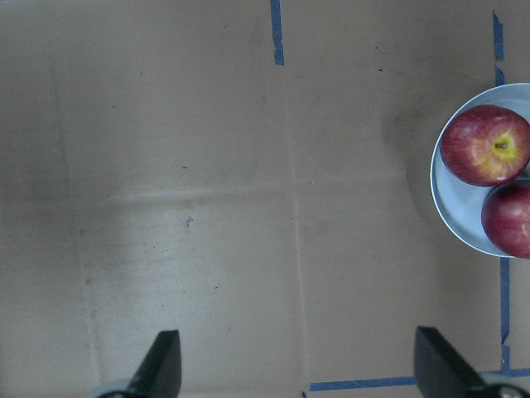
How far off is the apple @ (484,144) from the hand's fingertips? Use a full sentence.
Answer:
From the fingertips, the distance to the apple @ (484,144) comes to 28.7 cm.
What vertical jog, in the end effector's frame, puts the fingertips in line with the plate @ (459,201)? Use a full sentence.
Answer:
In the gripper's own frame, the vertical correction needed to align with the plate @ (459,201) is 2.7 cm up.
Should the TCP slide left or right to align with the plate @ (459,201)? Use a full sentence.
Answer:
Measured against the claw, the plate @ (459,201) lies right.
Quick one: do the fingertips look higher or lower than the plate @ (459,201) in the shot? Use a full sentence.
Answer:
In the shot, the fingertips appear lower than the plate @ (459,201).
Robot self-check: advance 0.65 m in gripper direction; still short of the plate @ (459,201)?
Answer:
no
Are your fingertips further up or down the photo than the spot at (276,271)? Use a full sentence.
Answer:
The fingertips are further down in the photo.
